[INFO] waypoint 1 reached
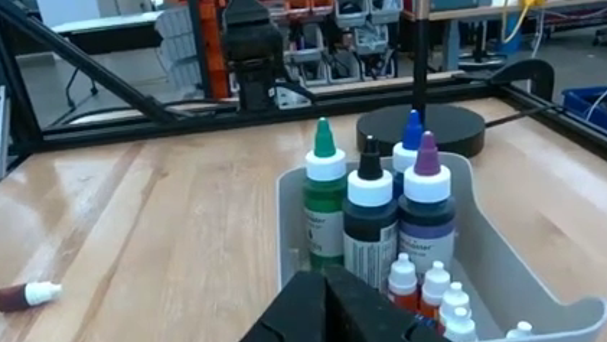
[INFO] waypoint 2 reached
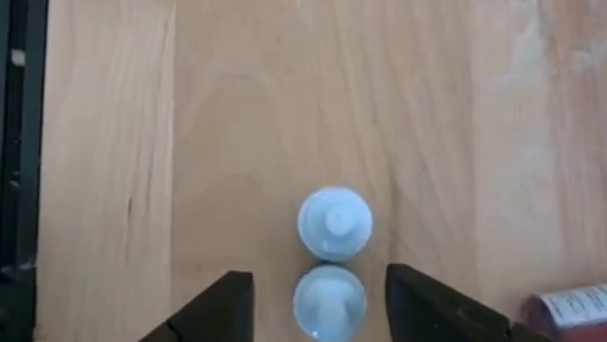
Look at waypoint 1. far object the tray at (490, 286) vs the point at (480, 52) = the point at (480, 52)
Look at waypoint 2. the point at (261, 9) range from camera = 148 mm
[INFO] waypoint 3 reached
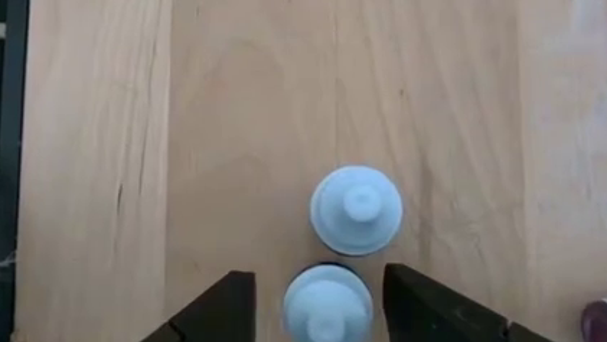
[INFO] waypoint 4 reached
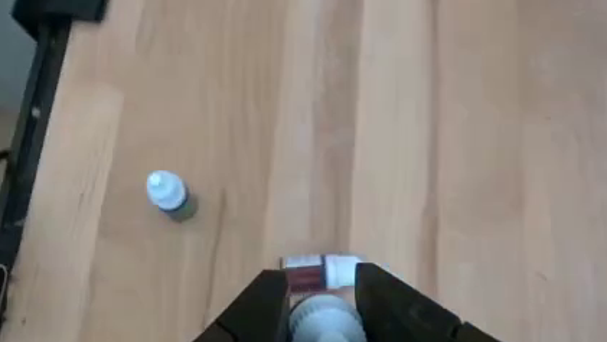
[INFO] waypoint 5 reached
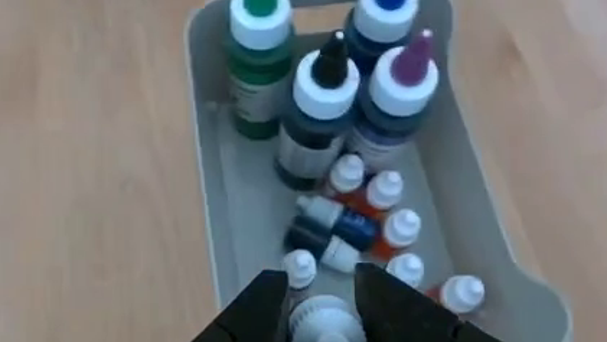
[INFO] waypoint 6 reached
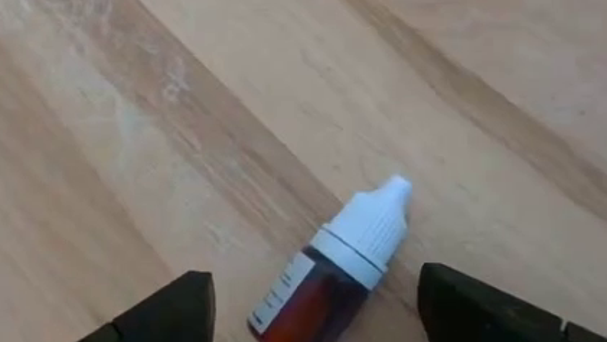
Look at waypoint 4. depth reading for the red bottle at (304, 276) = 228 mm
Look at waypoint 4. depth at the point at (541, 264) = 247 mm
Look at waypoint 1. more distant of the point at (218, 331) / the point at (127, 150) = the point at (127, 150)
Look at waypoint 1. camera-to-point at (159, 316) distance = 331 mm
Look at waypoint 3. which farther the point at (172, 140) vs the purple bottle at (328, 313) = the point at (172, 140)
